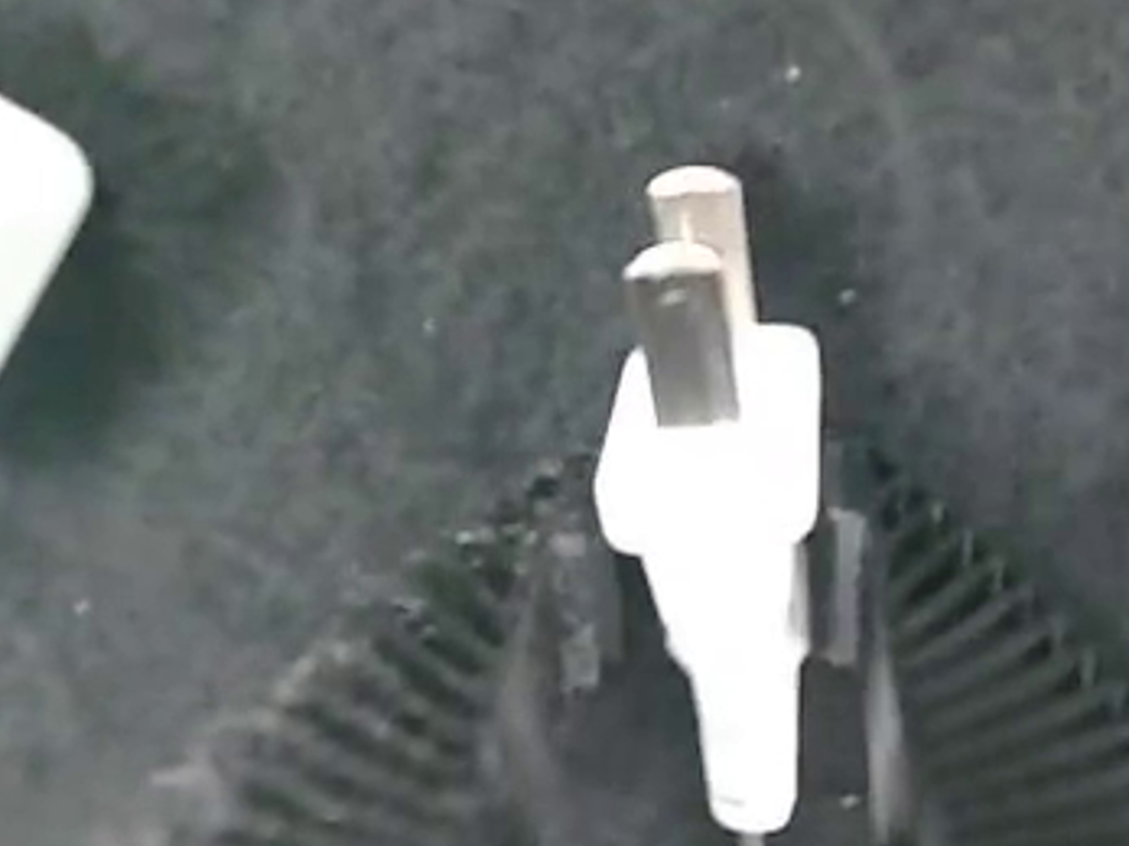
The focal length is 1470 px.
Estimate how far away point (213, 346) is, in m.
0.11
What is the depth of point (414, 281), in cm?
10.9
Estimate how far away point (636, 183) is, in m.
0.11
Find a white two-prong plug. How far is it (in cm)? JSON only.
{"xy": [707, 483], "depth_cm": 10.3}
